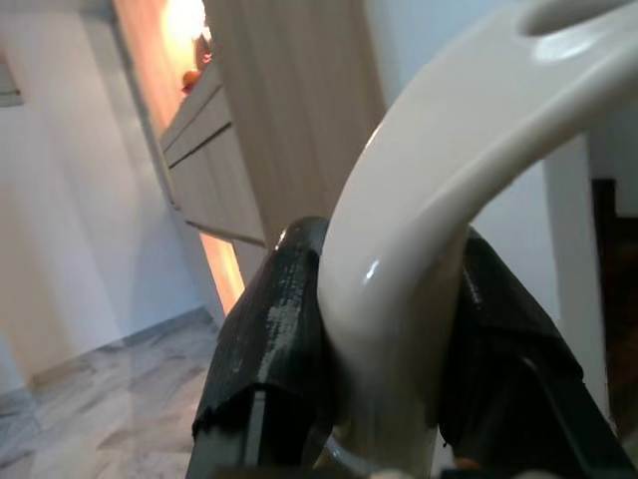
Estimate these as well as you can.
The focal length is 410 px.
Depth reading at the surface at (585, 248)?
868 millimetres
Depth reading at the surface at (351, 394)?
65 millimetres
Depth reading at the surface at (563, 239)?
837 millimetres
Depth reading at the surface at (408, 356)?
60 millimetres
